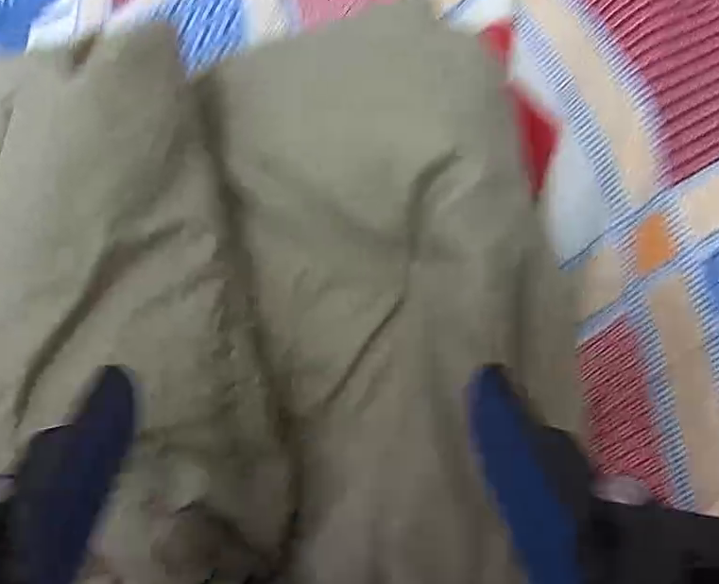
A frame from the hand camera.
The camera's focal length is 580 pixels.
[request] In this picture, how far from the camera is the surface at (712, 256)? A rough figure will do.
[reply] It's about 7 in away.
[request] quick q: the surface at (286, 30) under 20 in from the cam?
[reply] yep
[request] Please determine how far apart the surface at (289, 566) and the surface at (286, 30) are. A rough figure will do.
[reply] The distance is about 9 in.
